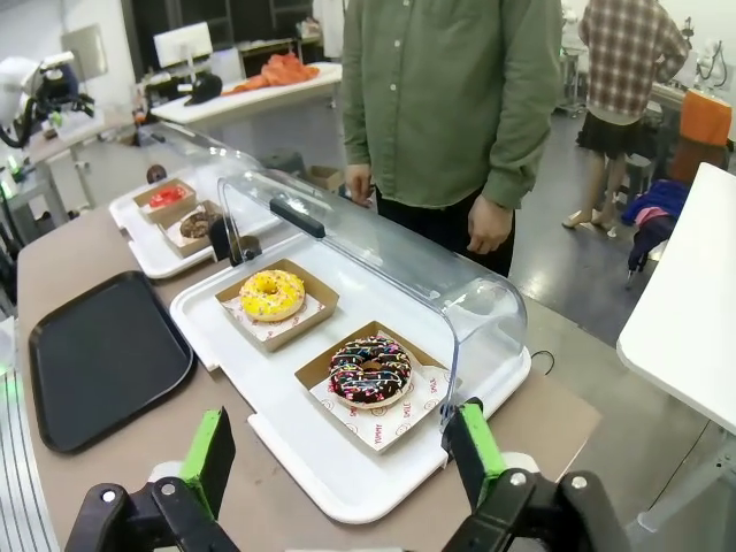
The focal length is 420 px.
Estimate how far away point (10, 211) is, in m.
1.602
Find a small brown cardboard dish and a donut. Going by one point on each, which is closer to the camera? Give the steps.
Small brown cardboard dish: at (188, 201), depth ≈ 88.4 cm
Donut: at (372, 368), depth ≈ 46.3 cm
Compare the depths: 46.3 < 88.4
Closer: donut
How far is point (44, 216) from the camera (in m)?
2.254
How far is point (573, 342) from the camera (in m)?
1.475
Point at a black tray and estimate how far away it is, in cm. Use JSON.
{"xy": [110, 355], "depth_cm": 54.5}
